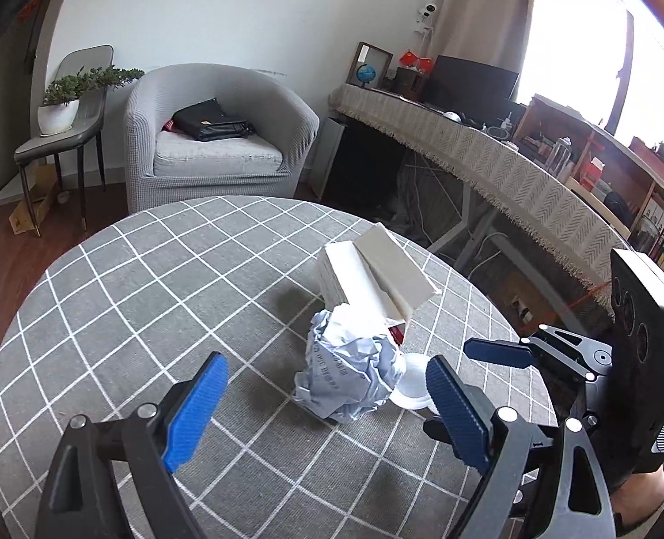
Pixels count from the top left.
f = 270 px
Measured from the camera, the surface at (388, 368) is 12.8 centimeters away.
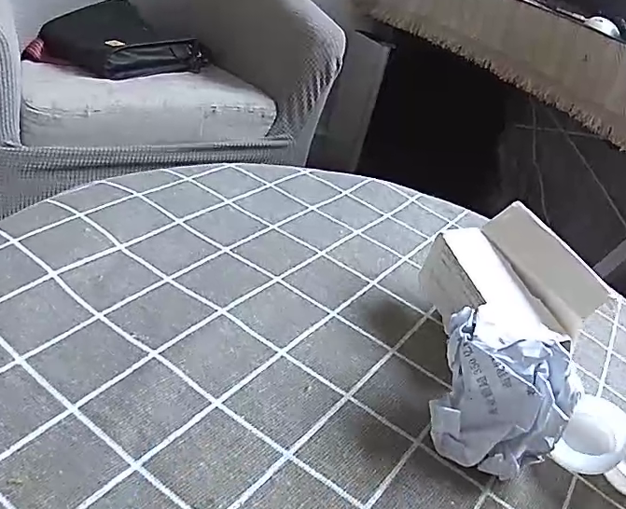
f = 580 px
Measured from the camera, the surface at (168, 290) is 24.4 centimeters away.
